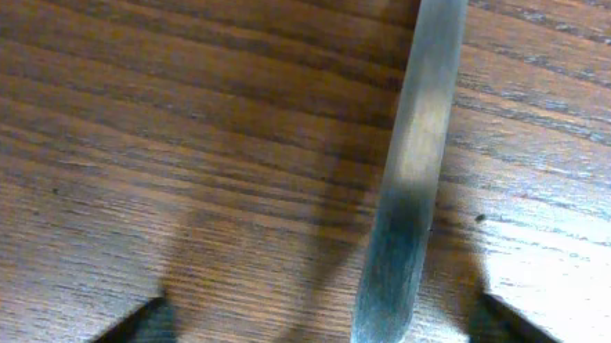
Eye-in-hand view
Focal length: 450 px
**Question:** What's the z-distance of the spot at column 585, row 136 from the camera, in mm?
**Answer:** Somewhere near 79mm.

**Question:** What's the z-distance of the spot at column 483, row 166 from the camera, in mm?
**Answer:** Somewhere near 83mm.

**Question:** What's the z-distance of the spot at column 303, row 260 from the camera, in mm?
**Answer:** Somewhere near 93mm.

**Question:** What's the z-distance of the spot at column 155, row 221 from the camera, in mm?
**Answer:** Somewhere near 91mm.

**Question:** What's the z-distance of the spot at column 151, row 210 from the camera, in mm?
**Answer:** Somewhere near 90mm.

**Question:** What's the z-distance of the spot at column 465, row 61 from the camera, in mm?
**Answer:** Somewhere near 75mm.

